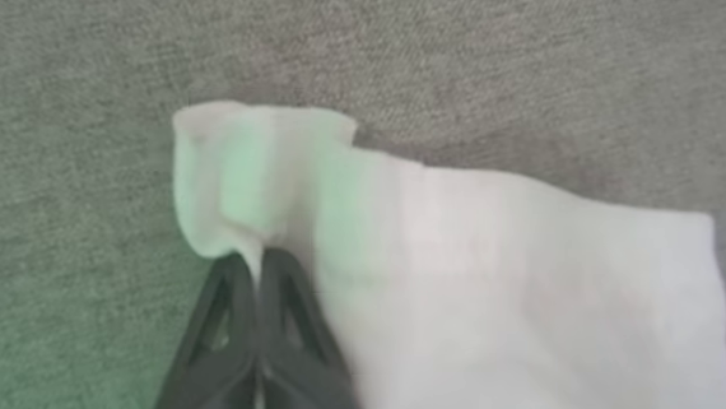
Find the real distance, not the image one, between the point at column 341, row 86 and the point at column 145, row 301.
52 mm.
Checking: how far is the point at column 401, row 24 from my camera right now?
118 mm.
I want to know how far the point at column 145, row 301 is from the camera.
106 mm.
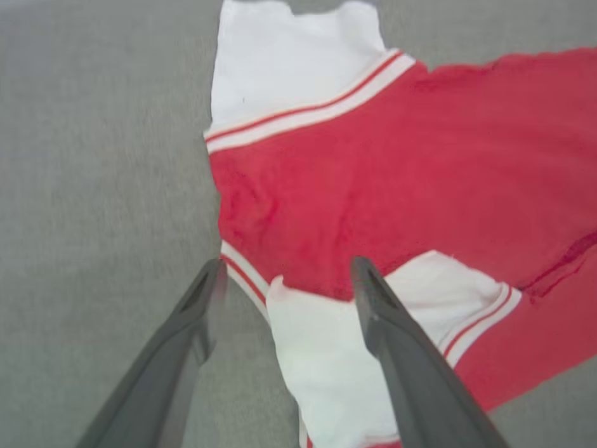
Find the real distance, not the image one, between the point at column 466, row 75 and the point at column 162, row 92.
236 mm.
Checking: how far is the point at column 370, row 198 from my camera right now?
211 mm.
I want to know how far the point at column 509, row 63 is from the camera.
243 mm.
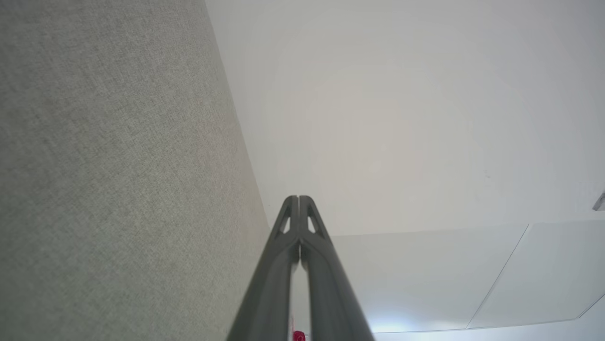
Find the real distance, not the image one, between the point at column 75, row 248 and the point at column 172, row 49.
188 mm.
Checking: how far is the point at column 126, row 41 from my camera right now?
167 mm.
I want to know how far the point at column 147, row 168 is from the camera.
177 mm.
